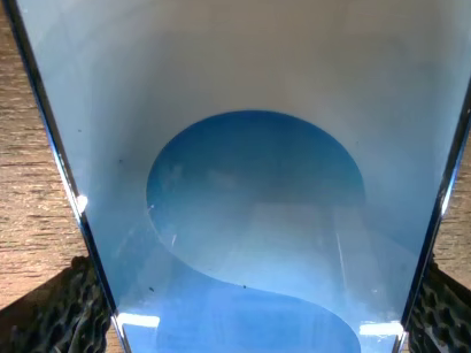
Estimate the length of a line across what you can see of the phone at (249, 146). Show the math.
True span: about 7.5 cm
Edges: (52, 146), (462, 146)
Apparent span = 462 - 52 = 410 px
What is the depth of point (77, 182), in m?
0.071
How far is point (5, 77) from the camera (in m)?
0.073
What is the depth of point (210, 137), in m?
0.066
